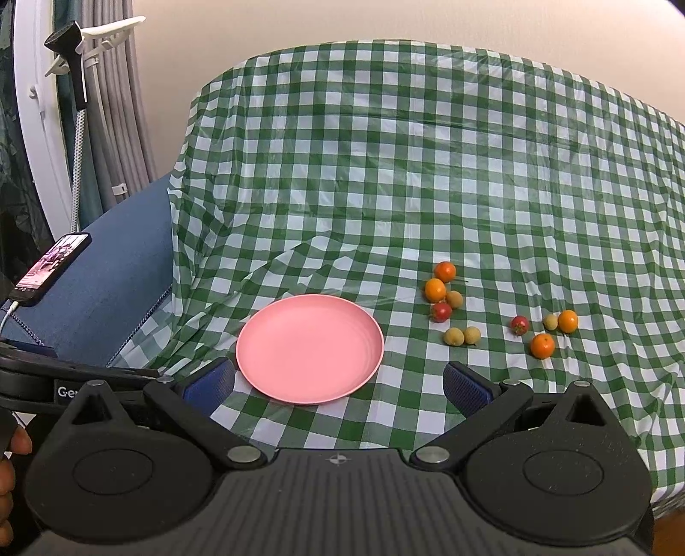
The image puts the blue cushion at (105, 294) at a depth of 0.353 metres.
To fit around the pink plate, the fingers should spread 0.196 metres.
